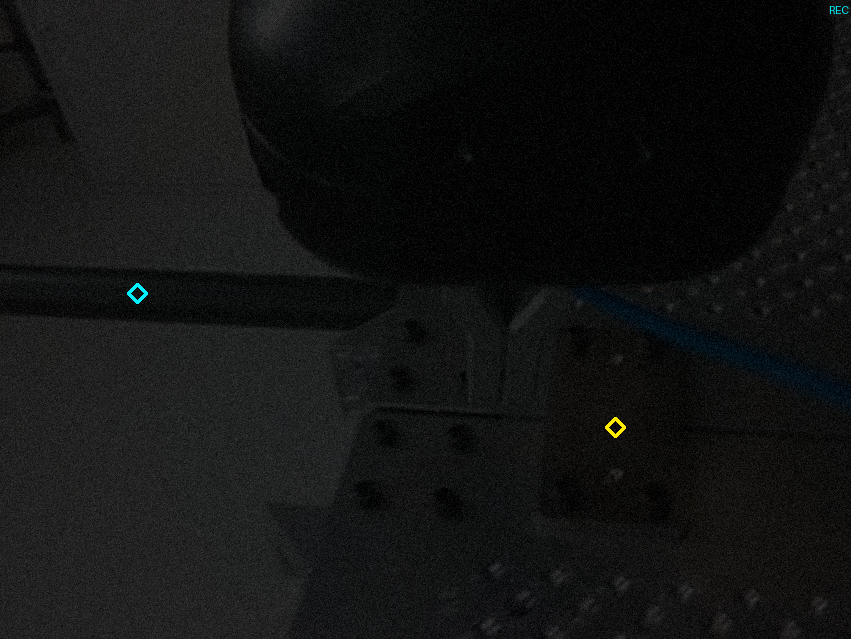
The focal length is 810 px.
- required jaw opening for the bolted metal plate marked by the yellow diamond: 4.9 cm
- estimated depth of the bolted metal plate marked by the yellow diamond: 30.5 cm
